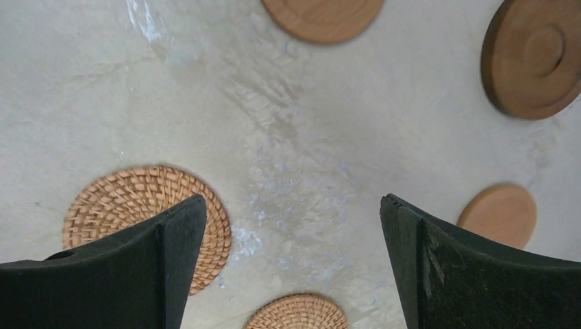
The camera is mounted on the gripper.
How far off is the woven coaster at 130,199 from the spot at pixel 553,34? Round it.
34 centimetres
Checking: how far is the woven coaster at 130,199 from my camera right now? Round it.
19 centimetres
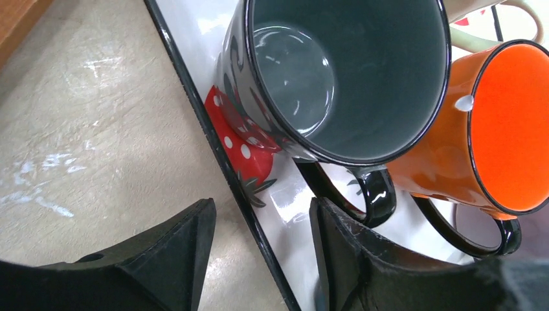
How far off is the orange cup at 505,129 from the dark grey-green cup at 336,71? Round it.
10 centimetres
Checking: how far is the orange cup at 505,129 from my camera right now? Round it.
16 centimetres
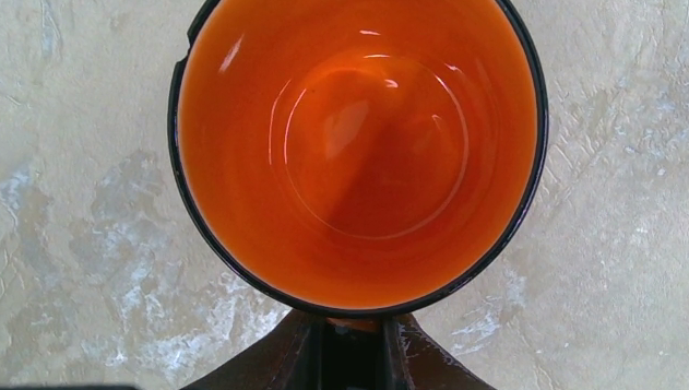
How far off is the orange cup at 357,120 from the spot at pixel 566,256? Round it.
11 centimetres
Checking: how far is the orange cup at 357,120 from my camera right now? Round it.
16 centimetres
